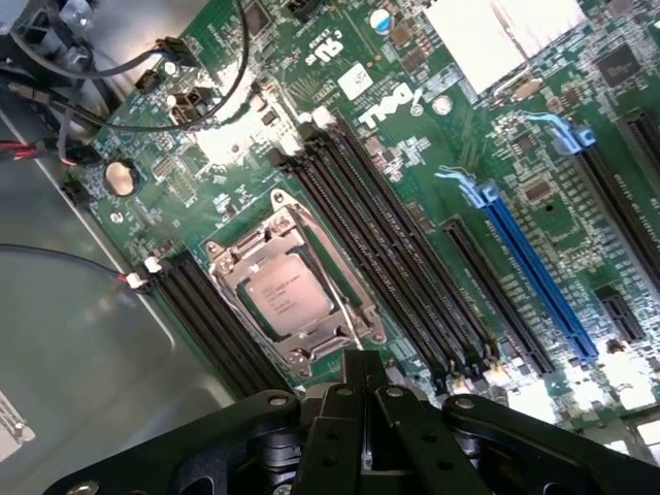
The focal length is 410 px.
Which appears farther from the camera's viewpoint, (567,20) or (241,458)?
(567,20)

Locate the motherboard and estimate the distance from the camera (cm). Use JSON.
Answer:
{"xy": [443, 155], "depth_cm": 18.9}

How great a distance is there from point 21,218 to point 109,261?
0.053 metres

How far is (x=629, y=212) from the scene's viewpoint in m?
0.168

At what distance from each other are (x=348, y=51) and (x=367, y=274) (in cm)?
10.9

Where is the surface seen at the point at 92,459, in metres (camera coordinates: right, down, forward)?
(-0.117, 0.102, 0.198)

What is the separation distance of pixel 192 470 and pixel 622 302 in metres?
0.190

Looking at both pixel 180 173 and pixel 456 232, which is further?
pixel 180 173

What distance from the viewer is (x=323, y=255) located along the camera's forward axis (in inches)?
8.70

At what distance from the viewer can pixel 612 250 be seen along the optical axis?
18.1 cm

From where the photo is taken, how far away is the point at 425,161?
192mm

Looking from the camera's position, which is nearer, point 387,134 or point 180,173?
point 387,134

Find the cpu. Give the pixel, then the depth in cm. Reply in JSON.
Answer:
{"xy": [290, 294], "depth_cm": 22.9}

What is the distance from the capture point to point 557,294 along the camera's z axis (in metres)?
0.184

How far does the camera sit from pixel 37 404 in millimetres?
191

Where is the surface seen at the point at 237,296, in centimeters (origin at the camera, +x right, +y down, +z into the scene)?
(-5.5, 2.7, 24.5)

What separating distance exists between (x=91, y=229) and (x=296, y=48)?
17.5cm

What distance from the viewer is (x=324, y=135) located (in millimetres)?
192

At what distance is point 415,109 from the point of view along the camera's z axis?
18.7 cm
